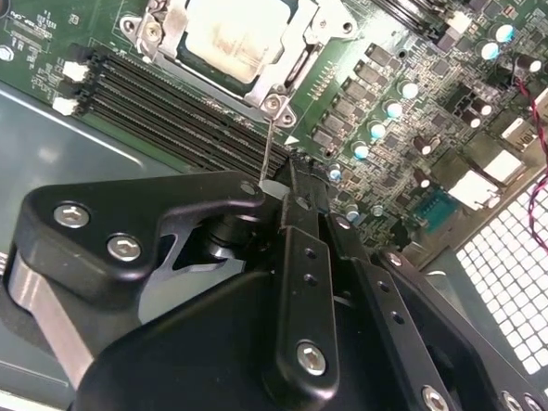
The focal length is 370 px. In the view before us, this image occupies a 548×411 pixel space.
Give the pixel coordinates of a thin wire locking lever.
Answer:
(268, 144)

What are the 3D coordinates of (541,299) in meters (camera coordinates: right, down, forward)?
(0.114, 0.040, 0.156)

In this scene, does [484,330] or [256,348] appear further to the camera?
[484,330]

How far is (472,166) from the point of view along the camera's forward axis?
0.652 feet

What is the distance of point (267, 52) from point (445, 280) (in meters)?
0.16

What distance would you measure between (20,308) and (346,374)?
2.62 inches

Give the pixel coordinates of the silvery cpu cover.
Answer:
[173, 23]

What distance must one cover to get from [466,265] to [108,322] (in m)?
0.19

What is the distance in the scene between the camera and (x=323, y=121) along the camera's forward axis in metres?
0.20

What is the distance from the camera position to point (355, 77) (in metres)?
0.19

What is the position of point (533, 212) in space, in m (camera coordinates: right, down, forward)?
(0.126, 0.004, 0.176)

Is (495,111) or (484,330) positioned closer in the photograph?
(484,330)

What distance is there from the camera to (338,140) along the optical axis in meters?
0.21

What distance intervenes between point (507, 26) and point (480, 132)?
0.06m

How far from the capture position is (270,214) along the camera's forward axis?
0.375 feet

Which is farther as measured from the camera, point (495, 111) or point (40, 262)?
point (495, 111)

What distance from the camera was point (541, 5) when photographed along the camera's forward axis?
17.3 cm

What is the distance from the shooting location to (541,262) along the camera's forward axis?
0.16m

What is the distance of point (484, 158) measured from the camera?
194 millimetres
